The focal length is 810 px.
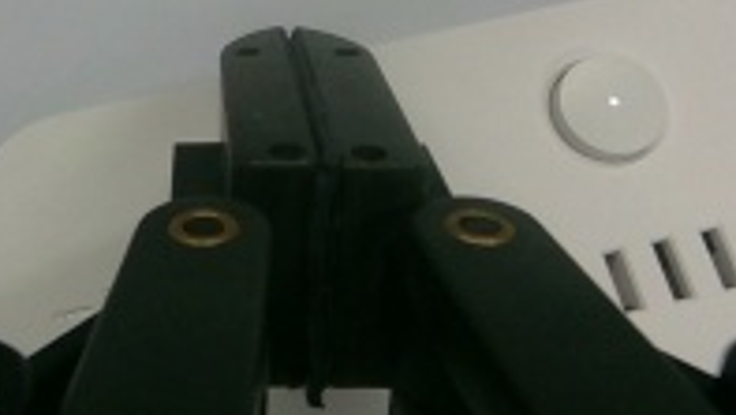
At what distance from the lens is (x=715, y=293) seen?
115 mm

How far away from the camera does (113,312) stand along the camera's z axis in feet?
0.211

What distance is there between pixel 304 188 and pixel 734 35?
0.254 ft

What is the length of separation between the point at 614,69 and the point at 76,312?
0.271 ft

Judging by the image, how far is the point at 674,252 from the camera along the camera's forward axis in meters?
0.116

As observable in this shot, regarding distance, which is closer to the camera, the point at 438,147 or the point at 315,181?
the point at 315,181

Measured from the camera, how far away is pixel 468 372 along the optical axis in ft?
0.224

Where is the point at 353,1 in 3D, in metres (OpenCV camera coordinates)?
(-0.003, -0.040, 0.156)

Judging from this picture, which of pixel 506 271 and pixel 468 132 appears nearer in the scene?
pixel 506 271

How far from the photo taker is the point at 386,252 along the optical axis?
0.085 metres

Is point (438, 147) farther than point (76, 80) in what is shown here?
No

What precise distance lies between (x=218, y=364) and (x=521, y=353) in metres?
0.023

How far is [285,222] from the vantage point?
0.083m

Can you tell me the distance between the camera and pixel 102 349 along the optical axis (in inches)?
2.37

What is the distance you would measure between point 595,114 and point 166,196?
0.061 meters

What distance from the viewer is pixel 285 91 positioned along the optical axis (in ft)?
0.315

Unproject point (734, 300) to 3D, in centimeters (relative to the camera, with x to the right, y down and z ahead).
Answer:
(4.6, 1.2, 11.5)

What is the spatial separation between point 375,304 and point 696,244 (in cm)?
5.2

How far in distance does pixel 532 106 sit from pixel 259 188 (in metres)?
0.053

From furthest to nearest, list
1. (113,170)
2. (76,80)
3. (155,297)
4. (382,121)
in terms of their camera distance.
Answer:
(76,80)
(113,170)
(382,121)
(155,297)

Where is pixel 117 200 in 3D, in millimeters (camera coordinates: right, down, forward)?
(-35, -1, 110)

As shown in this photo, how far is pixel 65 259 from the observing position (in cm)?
10.6

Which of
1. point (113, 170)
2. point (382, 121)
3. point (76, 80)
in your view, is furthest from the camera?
point (76, 80)
